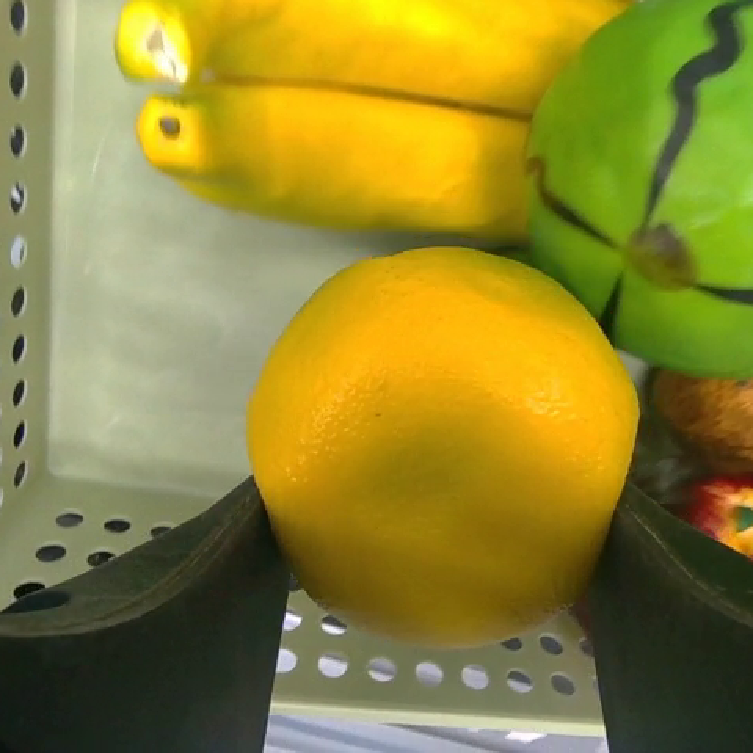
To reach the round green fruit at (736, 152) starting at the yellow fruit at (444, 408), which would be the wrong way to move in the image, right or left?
left
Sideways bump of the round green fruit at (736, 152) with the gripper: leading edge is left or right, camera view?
right
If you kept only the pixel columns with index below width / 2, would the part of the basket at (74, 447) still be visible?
yes
